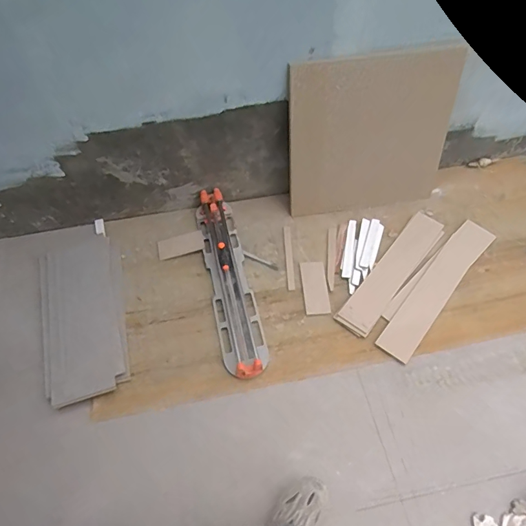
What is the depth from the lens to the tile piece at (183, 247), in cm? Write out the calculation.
Edge pixels: (157, 251), (203, 239)
Real size across the view ≈ 17.5 cm
Size in the image = √((203 - 157)² + (251 - 239)²) = 48 px
Focal length ≈ 430 px
Distance = focal length × real size / size in the image = 430 × 17.5 / 48 = 156.8 cm
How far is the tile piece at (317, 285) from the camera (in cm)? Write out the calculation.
Edge pixels: (311, 261), (318, 315)
Real size across the view ≈ 18.7 cm
Size in the image = √((318 - 311)² + (315 - 261)²) = 54 px
Distance = focal length × real size / size in the image = 430 × 18.7 / 54 = 148.9 cm
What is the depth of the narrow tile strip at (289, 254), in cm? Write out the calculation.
Edge pixels: (286, 226), (291, 290)
Real size across the view ≈ 23.9 cm
Size in the image = √((291 - 286)² + (290 - 226)²) = 64 px
Distance = focal length × real size / size in the image = 430 × 23.9 / 64 = 160.6 cm
